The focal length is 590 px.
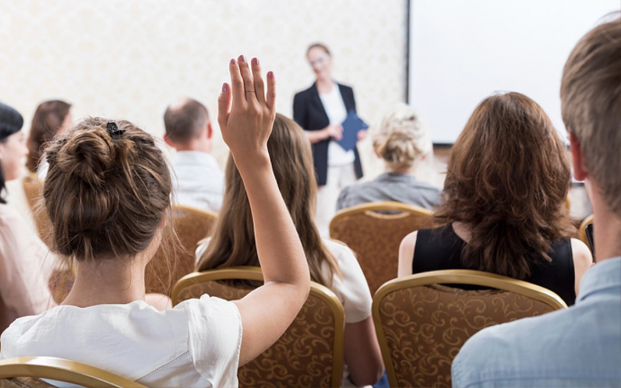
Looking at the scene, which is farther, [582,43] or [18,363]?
[18,363]

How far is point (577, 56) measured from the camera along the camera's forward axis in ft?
2.11

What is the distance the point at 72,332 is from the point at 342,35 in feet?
16.5

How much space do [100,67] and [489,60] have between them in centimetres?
366

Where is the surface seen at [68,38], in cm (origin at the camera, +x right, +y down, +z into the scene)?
(-231, -149, 565)

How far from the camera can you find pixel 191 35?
18.5 feet

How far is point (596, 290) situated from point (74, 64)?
5834 millimetres

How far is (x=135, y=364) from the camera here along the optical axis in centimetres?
86

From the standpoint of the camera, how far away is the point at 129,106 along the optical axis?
5750 millimetres

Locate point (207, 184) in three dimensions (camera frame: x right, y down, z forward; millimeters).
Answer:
(-506, -45, 2910)

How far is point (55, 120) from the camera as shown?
3750 mm

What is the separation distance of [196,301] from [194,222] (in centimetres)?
153

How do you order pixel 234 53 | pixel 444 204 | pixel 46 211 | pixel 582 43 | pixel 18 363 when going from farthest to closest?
1. pixel 234 53
2. pixel 444 204
3. pixel 46 211
4. pixel 18 363
5. pixel 582 43

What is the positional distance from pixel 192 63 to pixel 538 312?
4.95 meters

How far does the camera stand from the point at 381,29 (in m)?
5.54

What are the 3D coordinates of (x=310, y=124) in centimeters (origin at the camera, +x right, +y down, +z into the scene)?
(0, -60, 506)

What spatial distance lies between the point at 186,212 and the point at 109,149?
1434 millimetres

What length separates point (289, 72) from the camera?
5.66m

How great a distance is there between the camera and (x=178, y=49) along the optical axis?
5.65 meters

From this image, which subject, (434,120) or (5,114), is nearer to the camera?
(5,114)

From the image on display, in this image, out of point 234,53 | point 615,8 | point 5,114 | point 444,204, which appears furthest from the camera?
point 234,53

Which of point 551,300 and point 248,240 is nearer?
point 551,300

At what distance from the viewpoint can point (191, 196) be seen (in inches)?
113
